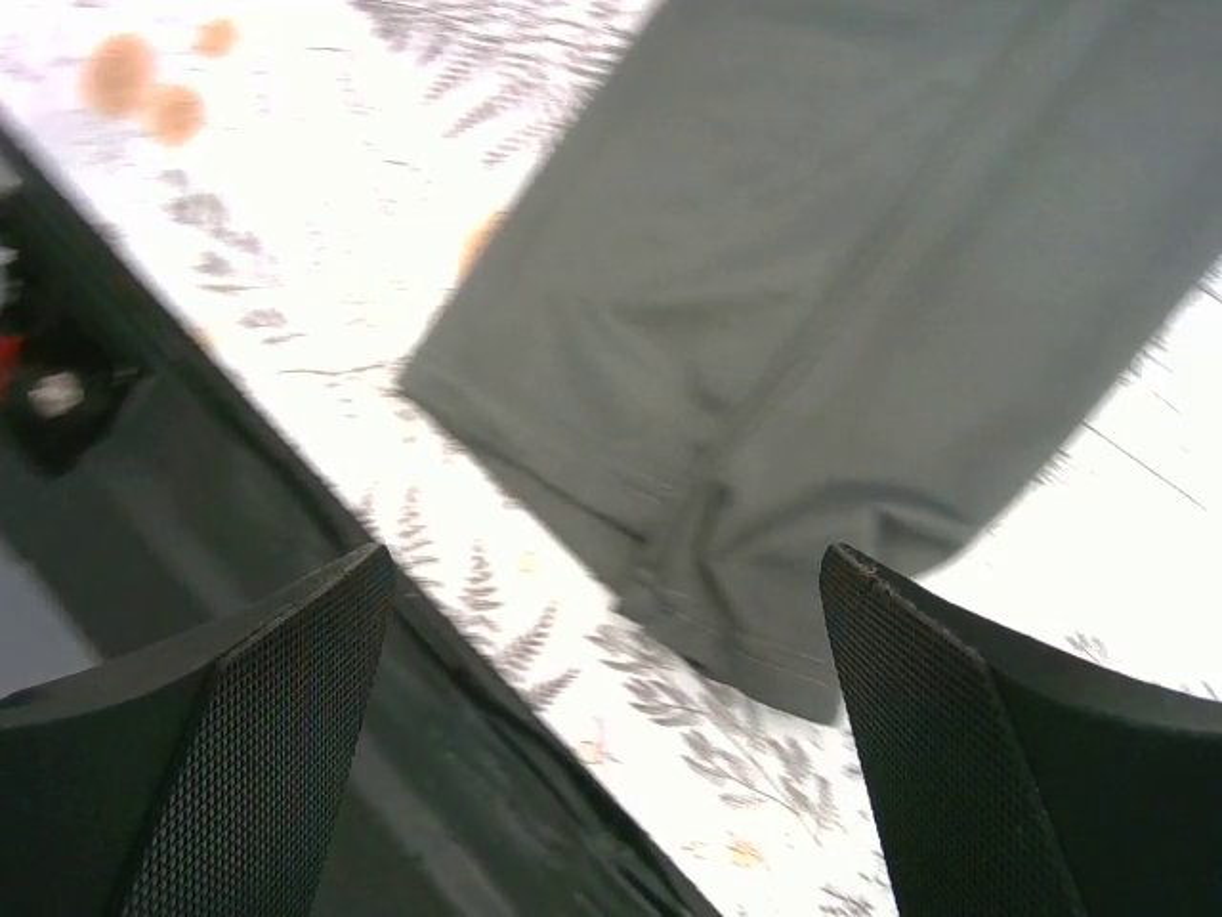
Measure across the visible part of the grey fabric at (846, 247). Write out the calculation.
Physical span ≈ 20.4 cm
Edges: (623, 65), (1070, 431)
Span in pixels = √((1070 - 623)² + (431 - 65)²) = 578 px
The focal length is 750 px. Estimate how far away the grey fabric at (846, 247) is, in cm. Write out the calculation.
Distance = focal length × physical span / span in pixels = 750 × 20.4 / 578 = 26.5 cm
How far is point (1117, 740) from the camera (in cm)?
6.1
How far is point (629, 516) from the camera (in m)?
0.273
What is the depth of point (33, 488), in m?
0.343
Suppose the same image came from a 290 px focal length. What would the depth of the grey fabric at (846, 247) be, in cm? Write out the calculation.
Distance = focal length × physical span / span in pixels = 290 × 20.4 / 578 = 10.2 cm
